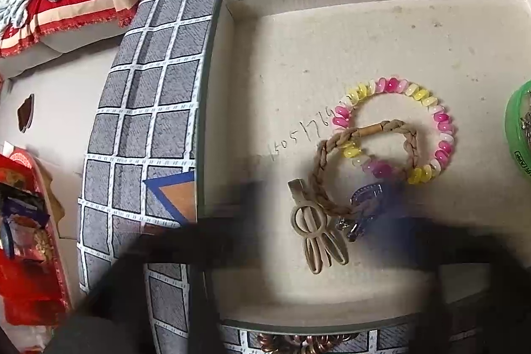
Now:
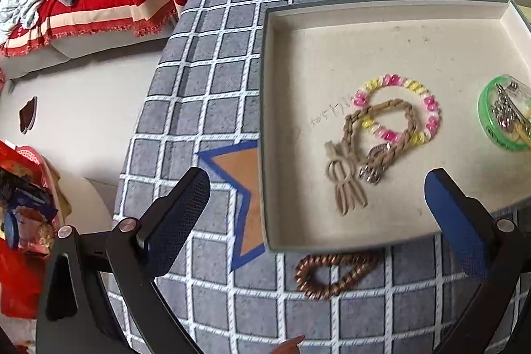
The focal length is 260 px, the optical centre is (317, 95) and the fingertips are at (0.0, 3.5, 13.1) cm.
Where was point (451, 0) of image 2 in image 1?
out of view
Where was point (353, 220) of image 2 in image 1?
[329, 279]
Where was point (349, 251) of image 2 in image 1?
[315, 333]
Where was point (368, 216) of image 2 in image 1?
[349, 276]
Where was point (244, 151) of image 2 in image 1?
[191, 184]
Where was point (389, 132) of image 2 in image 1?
[383, 166]
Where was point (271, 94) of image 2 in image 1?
[222, 108]
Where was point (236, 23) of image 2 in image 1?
[194, 12]
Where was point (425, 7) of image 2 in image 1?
out of view
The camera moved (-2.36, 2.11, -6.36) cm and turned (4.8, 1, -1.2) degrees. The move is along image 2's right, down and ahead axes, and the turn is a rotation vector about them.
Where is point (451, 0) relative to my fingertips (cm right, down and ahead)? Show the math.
In image 1: out of view, so can't triangulate
Depth ~ 24.1 cm
Right of the camera ~ 14.5 cm
Down from the camera ~ -10.2 cm
Offset = (right, down, depth) - fingertips = (14.5, -10.2, 24.1) - (0.0, 3.5, 13.1) = (14.5, -13.7, 11.0) cm
Between the fingers? no
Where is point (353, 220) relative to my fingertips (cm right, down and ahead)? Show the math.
In image 1: (329, 279)
Lens distortion: too large to triangulate
Depth ~ 17.1 cm
Right of the camera ~ 2.6 cm
Down from the camera ~ 9.0 cm
Offset = (right, down, depth) - fingertips = (2.6, 9.0, 17.1) - (0.0, 3.5, 13.1) = (2.6, 5.5, 4.0) cm
Between the fingers? no
